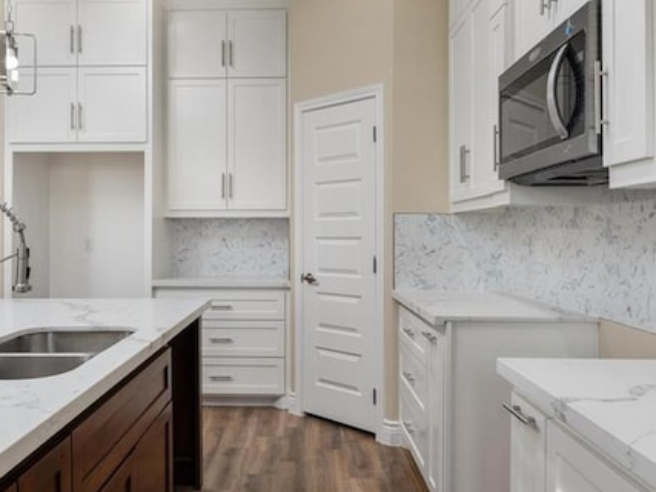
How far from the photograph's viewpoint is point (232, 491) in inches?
107

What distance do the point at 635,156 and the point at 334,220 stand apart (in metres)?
2.34

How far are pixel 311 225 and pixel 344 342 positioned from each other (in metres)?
0.79

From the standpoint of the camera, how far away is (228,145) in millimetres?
4139

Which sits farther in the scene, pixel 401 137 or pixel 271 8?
pixel 271 8

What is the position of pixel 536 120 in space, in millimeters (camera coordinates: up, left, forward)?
(420, -695, 1938)

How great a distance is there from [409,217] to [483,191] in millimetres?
717

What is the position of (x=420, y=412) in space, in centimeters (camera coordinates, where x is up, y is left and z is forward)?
(-78, -43, 270)

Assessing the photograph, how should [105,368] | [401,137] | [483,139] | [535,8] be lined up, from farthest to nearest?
[401,137]
[483,139]
[535,8]
[105,368]

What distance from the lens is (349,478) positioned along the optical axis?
287 cm

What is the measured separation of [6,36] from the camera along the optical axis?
2.22 metres

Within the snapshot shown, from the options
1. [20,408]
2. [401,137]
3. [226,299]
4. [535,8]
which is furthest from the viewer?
[226,299]

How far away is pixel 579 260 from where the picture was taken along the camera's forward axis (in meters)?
2.40

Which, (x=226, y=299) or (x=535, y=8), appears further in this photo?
(x=226, y=299)

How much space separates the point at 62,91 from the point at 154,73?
0.65 m

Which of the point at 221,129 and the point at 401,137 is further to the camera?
the point at 221,129

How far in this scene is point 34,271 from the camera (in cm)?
416

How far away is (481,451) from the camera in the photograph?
91.1 inches

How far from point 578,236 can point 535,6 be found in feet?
3.08

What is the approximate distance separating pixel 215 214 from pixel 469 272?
1888 millimetres

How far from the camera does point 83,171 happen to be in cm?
433

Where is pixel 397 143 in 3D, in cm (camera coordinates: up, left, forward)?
(60, -40, 332)

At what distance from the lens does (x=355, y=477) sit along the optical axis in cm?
289
